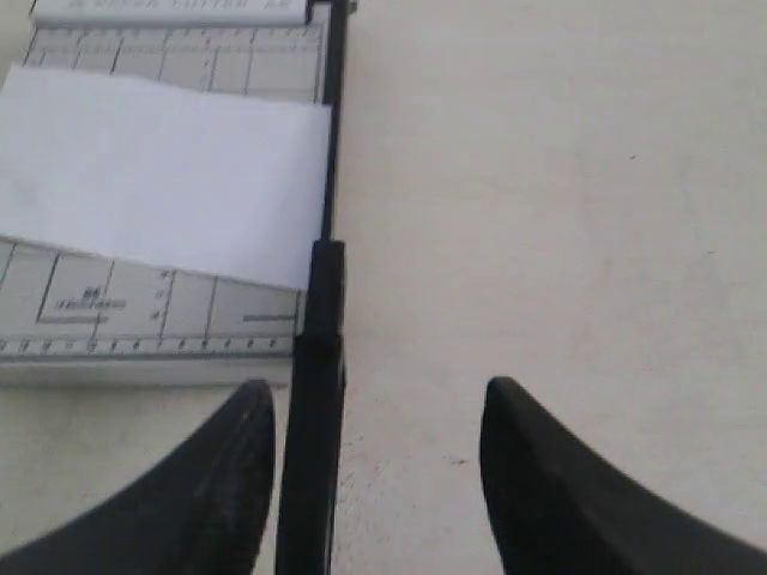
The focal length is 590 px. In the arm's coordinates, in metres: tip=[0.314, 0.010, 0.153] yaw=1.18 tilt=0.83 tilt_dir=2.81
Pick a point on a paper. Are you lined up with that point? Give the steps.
Paper: pixel (128, 168)
Spot straight below the gripper: (392, 497)
Gap right in the picture: about -0.135 m
Gap up in the picture: about 0.154 m
Picture right, in the arm's axes = (cos(yaw), sin(yaw)) = (cos(1.18), sin(1.18)) = (0.381, 0.925)
Picture up, in the arm's axes = (-sin(yaw), cos(yaw)) = (-0.925, 0.381)
Move = gap right * picture right + gap up * picture up = -0.135 * (0.381, 0.925) + 0.154 * (-0.925, 0.381) = (-0.194, -0.066) m
New position = tip + move = (0.314, 0.010) + (-0.194, -0.066) = (0.120, -0.056) m
Distance to move = sqrt((-0.194)^2 + (-0.066)^2) = 0.205 m
Lined up (within 0.02 m)? 0.205 >= 0.02, so no
